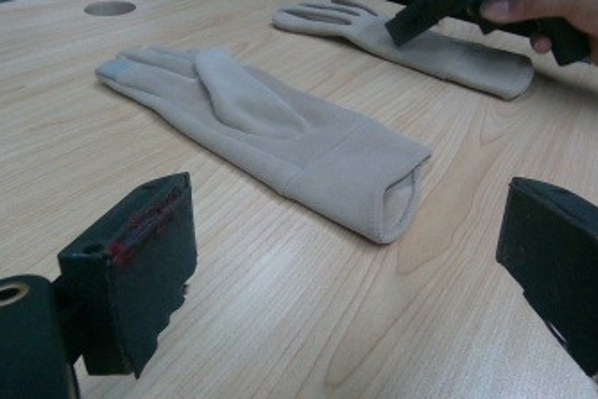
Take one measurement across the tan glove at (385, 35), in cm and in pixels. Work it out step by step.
Physical size ≈ 24.1 cm
Edge pixels: (289, 5), (531, 81)
Apparent size = √((531 - 289)² + (81 - 5)²) = 254 px
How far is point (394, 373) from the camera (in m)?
0.14
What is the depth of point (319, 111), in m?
0.26
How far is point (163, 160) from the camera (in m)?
0.22
